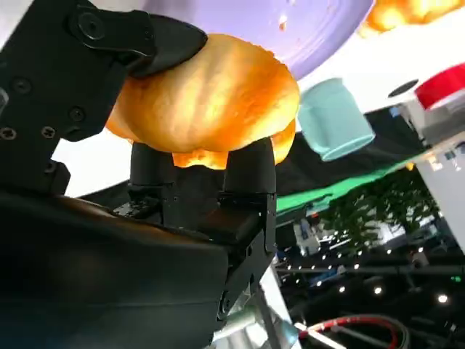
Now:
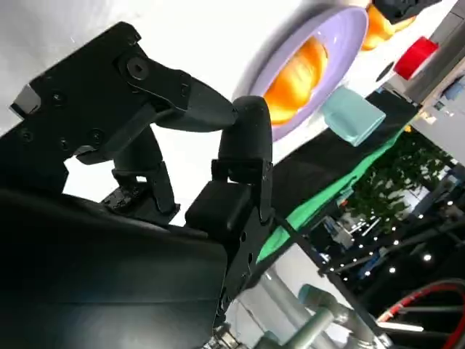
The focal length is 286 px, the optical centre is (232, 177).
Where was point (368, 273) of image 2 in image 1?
[319, 283]
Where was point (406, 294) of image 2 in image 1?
[344, 314]
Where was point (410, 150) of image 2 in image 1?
[404, 188]
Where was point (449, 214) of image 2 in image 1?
[415, 259]
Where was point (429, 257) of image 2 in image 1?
[379, 290]
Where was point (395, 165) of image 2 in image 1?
[385, 196]
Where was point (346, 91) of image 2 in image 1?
[338, 88]
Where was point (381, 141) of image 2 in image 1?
[374, 167]
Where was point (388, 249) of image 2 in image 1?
[346, 269]
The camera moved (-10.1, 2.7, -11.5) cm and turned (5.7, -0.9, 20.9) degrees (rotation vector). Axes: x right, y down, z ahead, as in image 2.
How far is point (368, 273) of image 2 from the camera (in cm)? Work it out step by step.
In image 1: (319, 283)
Lens distortion: small
Without the rotation = (319, 283) rotated by (-5.7, 0.9, -20.9) degrees = (366, 275)
Disparity in x = 366 − 368 = -2 px, too small to triangulate
Estimated depth ≈ 563.4 cm
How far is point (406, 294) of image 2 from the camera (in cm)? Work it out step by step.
In image 1: (344, 314)
Lens distortion: small
Without the rotation = (344, 314) rotated by (-5.7, 0.9, -20.9) degrees = (404, 298)
Disparity in y = 298 − 294 = 4 px, too small to triangulate
Estimated depth ≈ 519.5 cm
